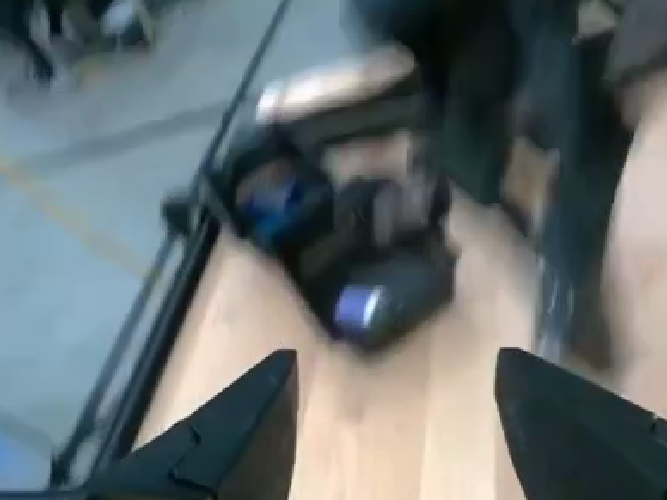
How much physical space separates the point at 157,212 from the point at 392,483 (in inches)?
89.10

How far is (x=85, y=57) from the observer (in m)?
4.33

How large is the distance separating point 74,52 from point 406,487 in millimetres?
4733

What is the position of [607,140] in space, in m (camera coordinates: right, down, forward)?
(0.106, -0.043, 0.214)

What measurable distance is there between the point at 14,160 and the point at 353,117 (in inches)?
143.66

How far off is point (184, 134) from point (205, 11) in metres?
1.60

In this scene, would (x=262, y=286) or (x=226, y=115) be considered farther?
(x=226, y=115)

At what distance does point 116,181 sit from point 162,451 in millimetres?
2966

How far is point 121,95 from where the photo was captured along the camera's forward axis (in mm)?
3569

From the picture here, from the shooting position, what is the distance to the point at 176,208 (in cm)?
63.9

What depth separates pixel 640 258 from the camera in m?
0.38

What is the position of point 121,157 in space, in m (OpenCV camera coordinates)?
(-1.119, -0.488, 2.968)

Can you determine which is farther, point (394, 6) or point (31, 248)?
point (31, 248)

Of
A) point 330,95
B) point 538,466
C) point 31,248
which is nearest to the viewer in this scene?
point 538,466

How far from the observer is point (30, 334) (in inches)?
87.03

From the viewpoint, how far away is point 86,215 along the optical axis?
2.69m

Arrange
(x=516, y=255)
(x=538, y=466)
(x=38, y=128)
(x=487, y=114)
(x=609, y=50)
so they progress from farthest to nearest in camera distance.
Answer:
(x=38, y=128) > (x=516, y=255) > (x=487, y=114) > (x=609, y=50) > (x=538, y=466)

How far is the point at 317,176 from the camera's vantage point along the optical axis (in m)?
0.54

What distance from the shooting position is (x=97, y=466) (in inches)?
17.44

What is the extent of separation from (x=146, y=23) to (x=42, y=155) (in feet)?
4.34

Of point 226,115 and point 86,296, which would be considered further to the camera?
point 226,115

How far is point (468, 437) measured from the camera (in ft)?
1.15

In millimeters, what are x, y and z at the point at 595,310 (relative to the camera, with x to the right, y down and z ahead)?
(92, 21, 193)
